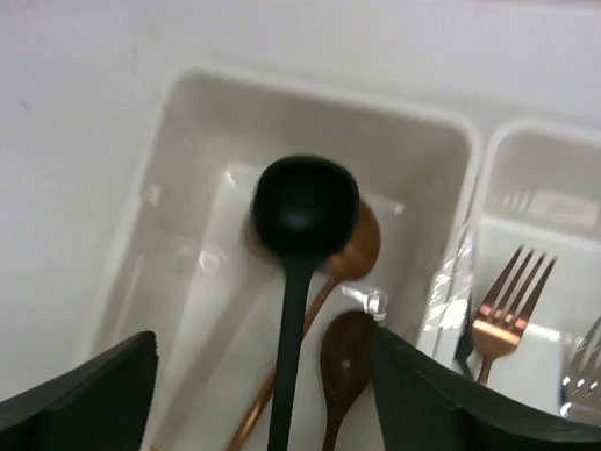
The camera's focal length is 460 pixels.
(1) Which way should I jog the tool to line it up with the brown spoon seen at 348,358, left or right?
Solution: right
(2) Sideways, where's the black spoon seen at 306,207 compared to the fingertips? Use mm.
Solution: right 20
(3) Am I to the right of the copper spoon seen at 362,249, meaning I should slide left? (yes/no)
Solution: no
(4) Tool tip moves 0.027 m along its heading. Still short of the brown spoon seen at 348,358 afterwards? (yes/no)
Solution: yes
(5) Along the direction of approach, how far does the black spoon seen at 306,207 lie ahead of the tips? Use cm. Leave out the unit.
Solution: 10.5
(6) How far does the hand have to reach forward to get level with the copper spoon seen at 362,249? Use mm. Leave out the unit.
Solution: 100
